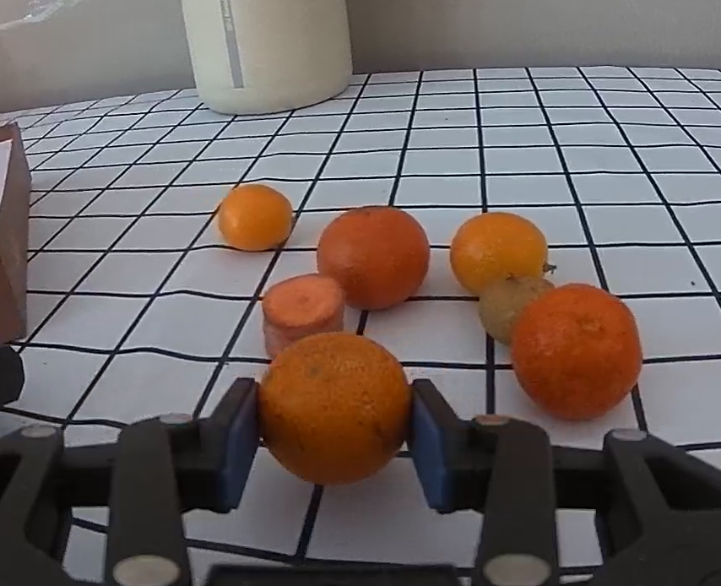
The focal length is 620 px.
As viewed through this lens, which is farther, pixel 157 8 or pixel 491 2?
pixel 157 8

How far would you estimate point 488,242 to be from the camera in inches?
8.78

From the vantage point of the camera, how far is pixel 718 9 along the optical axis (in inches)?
18.86

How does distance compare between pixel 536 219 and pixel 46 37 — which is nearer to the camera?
pixel 536 219

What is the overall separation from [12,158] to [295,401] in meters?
0.296

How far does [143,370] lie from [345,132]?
25.0 cm

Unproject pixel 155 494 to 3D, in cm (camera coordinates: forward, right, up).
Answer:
(7.4, -2.5, -2.6)

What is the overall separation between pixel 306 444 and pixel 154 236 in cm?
22.5

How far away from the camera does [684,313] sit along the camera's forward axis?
21.7cm

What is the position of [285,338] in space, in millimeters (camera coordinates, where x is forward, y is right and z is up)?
(204, -24, -15)

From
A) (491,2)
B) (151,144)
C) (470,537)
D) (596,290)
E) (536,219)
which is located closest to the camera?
(470,537)

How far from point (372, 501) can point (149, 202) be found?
25.3cm

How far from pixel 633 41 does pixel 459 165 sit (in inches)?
11.78

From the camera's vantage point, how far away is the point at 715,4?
18.80 inches

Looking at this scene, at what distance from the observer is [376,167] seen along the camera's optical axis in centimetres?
36.4

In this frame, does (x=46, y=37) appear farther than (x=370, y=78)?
Yes

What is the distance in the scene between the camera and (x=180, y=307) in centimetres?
25.7

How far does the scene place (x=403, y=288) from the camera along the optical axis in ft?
0.758

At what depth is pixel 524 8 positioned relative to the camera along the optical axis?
518mm

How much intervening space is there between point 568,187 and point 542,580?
286 mm

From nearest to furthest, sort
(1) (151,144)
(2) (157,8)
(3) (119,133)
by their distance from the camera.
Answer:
(1) (151,144), (3) (119,133), (2) (157,8)

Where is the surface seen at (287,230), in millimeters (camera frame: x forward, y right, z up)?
(285, -33, 28)

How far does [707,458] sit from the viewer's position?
15.9cm
